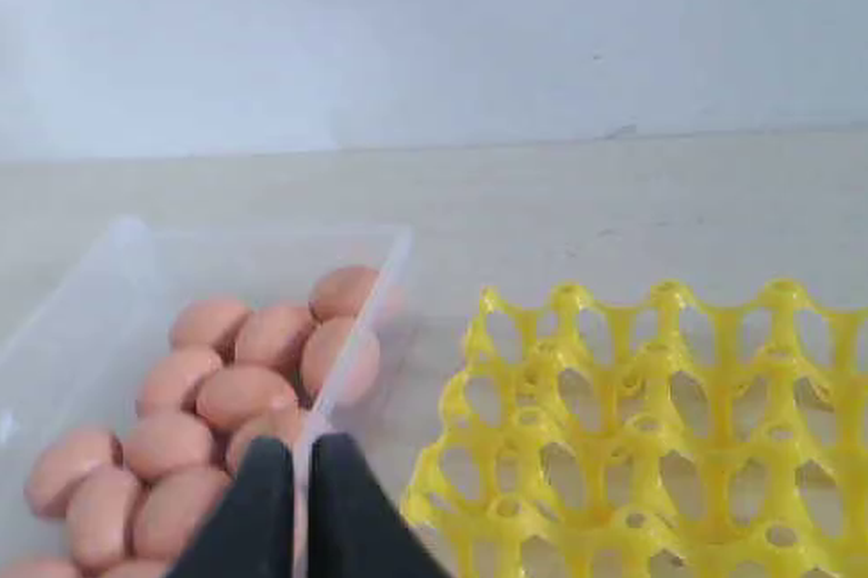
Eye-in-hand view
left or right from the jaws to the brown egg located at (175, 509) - Left
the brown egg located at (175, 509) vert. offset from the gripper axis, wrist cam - Down 0.191m
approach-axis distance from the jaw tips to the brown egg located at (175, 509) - 0.258m
